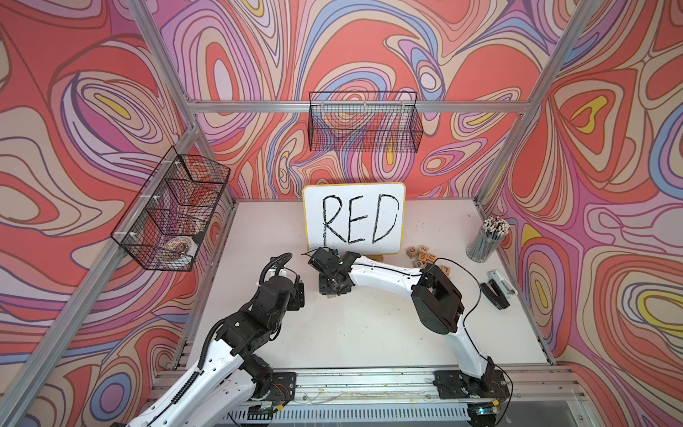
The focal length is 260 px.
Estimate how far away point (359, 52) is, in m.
0.81
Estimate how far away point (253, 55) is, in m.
0.81
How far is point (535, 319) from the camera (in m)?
0.92
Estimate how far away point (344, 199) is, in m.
0.88
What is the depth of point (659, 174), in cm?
54.7
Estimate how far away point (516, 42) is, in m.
0.79
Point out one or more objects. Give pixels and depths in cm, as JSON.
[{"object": "aluminium base rail", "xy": [352, 398], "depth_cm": 73.9}, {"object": "tape roll in basket", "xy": [187, 245], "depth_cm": 72.7}, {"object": "cup of pencils", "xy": [493, 229], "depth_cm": 88.9}]
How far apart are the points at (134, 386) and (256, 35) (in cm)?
103.9
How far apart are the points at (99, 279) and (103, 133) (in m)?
0.33
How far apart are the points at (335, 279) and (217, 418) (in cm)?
38.1
